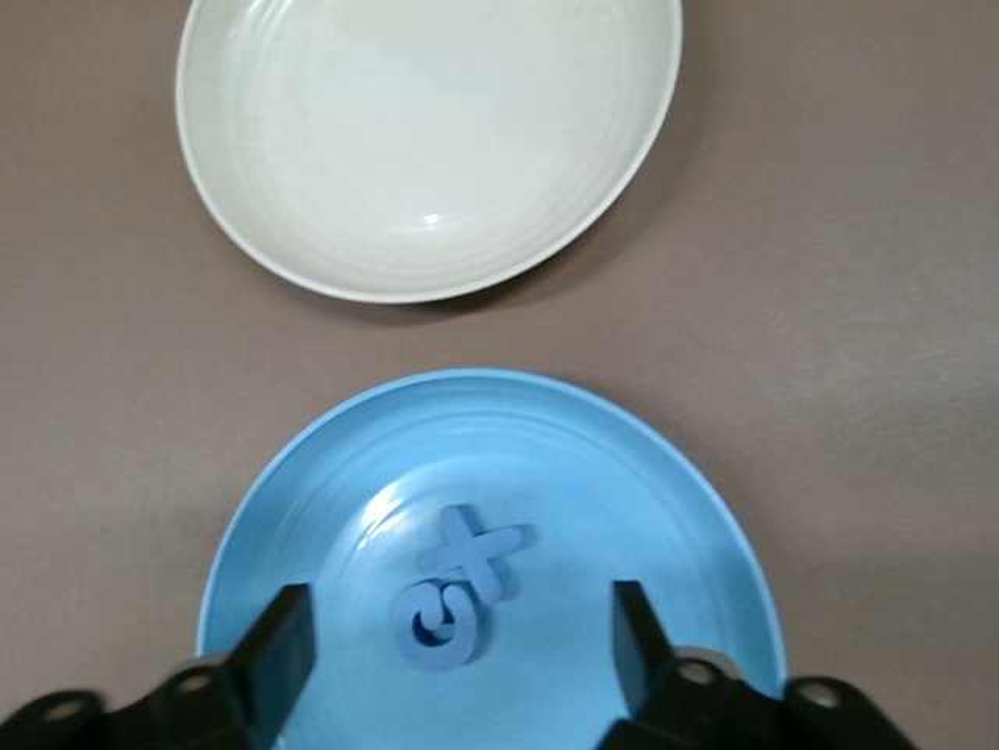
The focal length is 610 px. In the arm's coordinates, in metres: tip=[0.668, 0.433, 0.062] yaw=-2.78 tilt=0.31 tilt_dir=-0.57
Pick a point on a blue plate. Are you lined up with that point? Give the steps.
Blue plate: pixel (459, 514)
Where the gripper would land: (499, 565)
Error right in the image ≈ -0.015 m
Error up in the image ≈ 0.017 m
Image right, in the arm's axes = (cos(yaw), sin(yaw)) = (cos(-2.78), sin(-2.78)) = (-0.935, -0.354)
Image up, in the arm's axes = (-sin(yaw), cos(yaw)) = (0.354, -0.935)
Move = error right * image right + error up * image up = -0.015 * (-0.935, -0.354) + 0.017 * (0.354, -0.935) = (0.020, -0.011) m
New position = tip + move = (0.668, 0.433) + (0.020, -0.011) = (0.688, 0.422) m
Distance to move = sqrt(0.020^2 + (-0.011)^2) = 0.023 m
Lined up (within 0.02 m)? 0.023 >= 0.02, so no
